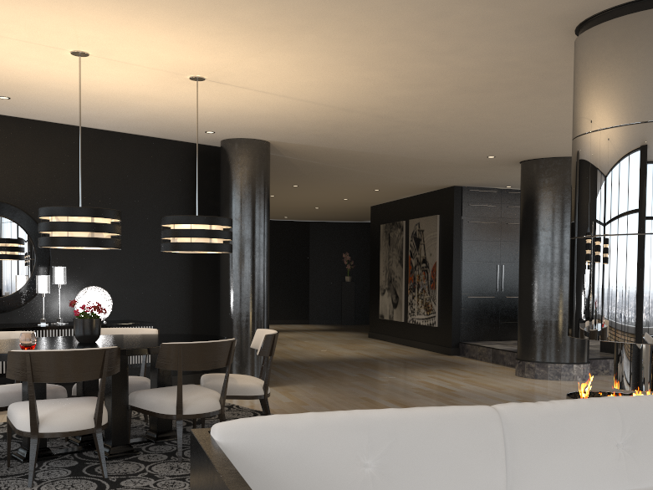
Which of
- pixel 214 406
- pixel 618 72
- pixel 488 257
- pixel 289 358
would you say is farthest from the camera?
pixel 488 257

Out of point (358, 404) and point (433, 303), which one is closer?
point (358, 404)

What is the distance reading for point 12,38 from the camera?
4.90m

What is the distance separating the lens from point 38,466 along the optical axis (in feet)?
15.3

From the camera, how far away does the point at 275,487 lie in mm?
2141

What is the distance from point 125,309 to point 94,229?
3118mm

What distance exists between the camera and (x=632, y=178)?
3980 millimetres

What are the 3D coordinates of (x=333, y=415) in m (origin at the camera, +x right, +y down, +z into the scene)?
(0.02, 0.54, 2.30)

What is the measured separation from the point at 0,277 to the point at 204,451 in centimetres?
576

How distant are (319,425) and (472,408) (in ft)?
1.81

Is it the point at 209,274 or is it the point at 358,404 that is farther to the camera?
the point at 209,274

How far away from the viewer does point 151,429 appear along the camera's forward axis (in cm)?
545

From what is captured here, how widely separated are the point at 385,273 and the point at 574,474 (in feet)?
39.5

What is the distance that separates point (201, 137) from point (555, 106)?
3741mm

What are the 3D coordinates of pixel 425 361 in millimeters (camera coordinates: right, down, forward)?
(1475, 1742, 10888)

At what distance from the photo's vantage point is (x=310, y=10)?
429 centimetres

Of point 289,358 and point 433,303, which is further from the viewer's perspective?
point 433,303

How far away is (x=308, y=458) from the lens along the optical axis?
219 cm

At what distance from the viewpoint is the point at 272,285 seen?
19.3 metres

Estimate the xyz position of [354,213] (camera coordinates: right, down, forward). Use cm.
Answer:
(64, -72, 1724)

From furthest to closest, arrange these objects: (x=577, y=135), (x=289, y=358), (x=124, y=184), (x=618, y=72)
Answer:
(x=289, y=358)
(x=124, y=184)
(x=577, y=135)
(x=618, y=72)

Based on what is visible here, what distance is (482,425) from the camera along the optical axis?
7.86 ft

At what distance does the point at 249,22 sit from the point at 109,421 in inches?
107
